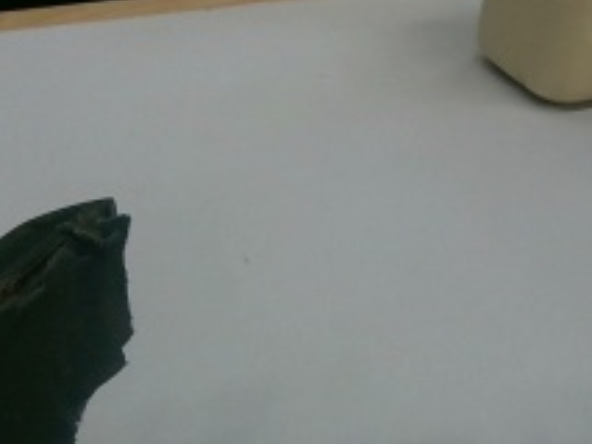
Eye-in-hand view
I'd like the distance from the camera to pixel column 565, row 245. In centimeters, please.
Approximately 21.0cm.
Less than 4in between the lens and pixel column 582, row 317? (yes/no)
no
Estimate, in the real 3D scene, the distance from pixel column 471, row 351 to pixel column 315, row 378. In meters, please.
Roughly 0.048m.
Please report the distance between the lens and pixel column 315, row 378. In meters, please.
Roughly 0.176m from the viewpoint.
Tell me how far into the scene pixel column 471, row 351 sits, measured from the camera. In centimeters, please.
Estimated at 17.9cm.
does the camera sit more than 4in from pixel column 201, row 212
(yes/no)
yes
